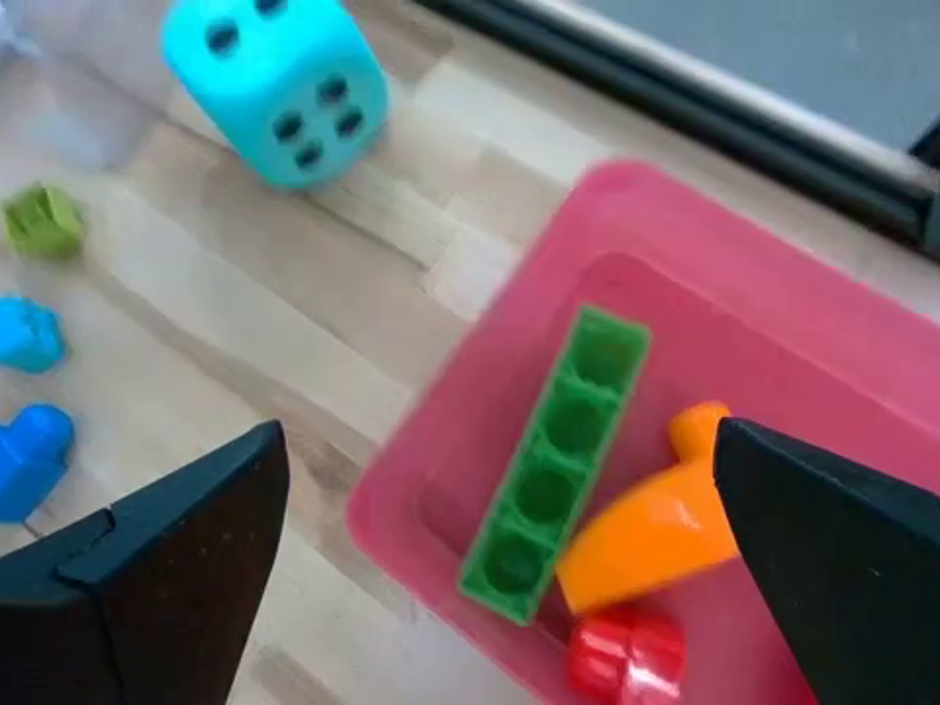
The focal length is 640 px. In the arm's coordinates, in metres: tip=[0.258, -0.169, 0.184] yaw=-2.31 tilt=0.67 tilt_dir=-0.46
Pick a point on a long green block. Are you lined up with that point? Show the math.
Long green block: at (588, 390)
Where the gripper would land if lowered vertically: (566, 501)
Error right in the picture ≈ 0.011 m
Error up in the picture ≈ 0.043 m
Picture right, in the arm's axes = (cos(yaw), sin(yaw)) = (cos(-2.31), sin(-2.31)) = (-0.674, -0.739)
Picture up, in the arm's axes = (-sin(yaw), cos(yaw)) = (0.739, -0.674)
Move = error right × picture right + error up × picture up = 0.011 × (-0.674, -0.739) + 0.043 × (0.739, -0.674) = (0.024, -0.037) m
New position = tip + move = (0.258, -0.169) + (0.024, -0.037) = (0.282, -0.206) m
Distance to move = √(0.024² + (-0.037)²) = 0.044 m
Lined up (within 0.02 m)? 0.044 ≥ 0.02, so no
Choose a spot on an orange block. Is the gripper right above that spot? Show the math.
Orange block: at (658, 537)
Where the gripper would land if lowered vertically: (566, 501)
Error right in the picture ≈ 0.034 m
Error up in the picture ≈ -0.014 m
Picture right, in the arm's axes = (cos(yaw), sin(yaw)) = (cos(-2.31), sin(-2.31)) = (-0.674, -0.739)
Picture up, in the arm's axes = (-sin(yaw), cos(yaw)) = (0.739, -0.674)
Move = error right × picture right + error up × picture up = 0.034 × (-0.674, -0.739) + (-0.014) × (0.739, -0.674) = (-0.033, -0.016) m
New position = tip + move = (0.258, -0.169) + (-0.033, -0.016) = (0.225, -0.185) m
Distance to move = √((-0.033)² + (-0.016)²) = 0.037 m
Lined up (within 0.02 m)? 0.037 ≥ 0.02, so no
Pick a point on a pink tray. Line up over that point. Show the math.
Pink tray: at (780, 341)
Where the gripper would land if lowered vertically: (566, 501)
Error right in the picture ≈ 0.098 m
Error up in the picture ≈ 0.073 m
Picture right, in the arm's axes = (cos(yaw), sin(yaw)) = (cos(-2.31), sin(-2.31)) = (-0.674, -0.739)
Picture up, in the arm's axes = (-sin(yaw), cos(yaw)) = (0.739, -0.674)
Move = error right × picture right + error up × picture up = 0.098 × (-0.674, -0.739) + 0.073 × (0.739, -0.674) = (-0.012, -0.122) m
New position = tip + move = (0.258, -0.169) + (-0.012, -0.122) = (0.246, -0.291) m
Distance to move = √((-0.012)² + (-0.122)²) = 0.123 m
Lined up to begin with (within 0.02 m)? 0.123 ≥ 0.02, so no
